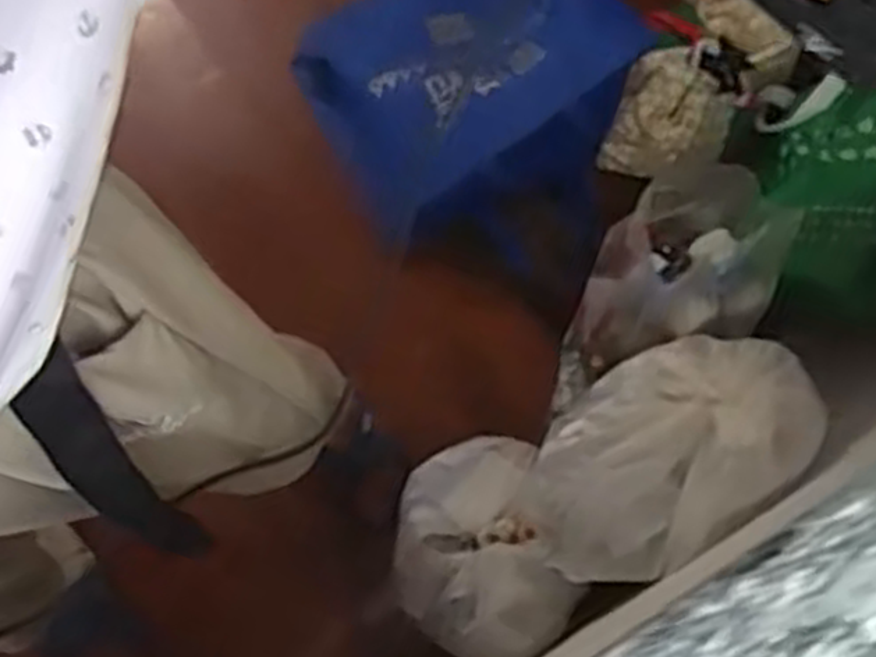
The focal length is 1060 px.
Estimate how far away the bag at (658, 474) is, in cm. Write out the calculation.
Endpoints: (543, 546), (798, 359)
True size ≈ 31.1 cm
Apparent size = √((798 - 543)² + (546 - 359)²) = 316 px
Depth = focal length · true size / apparent size = 1060 · 31.1 / 316 = 104.3 cm
